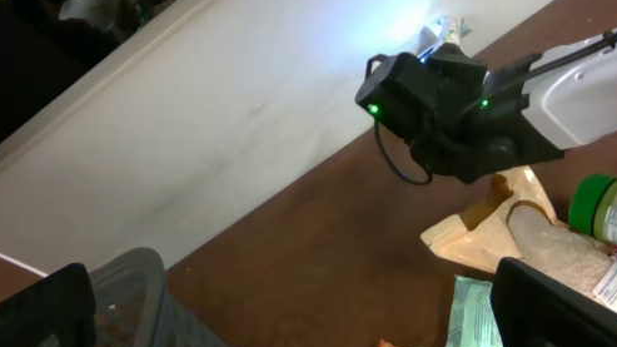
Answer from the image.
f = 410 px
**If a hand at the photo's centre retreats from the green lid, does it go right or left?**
left

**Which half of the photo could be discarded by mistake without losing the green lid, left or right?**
left

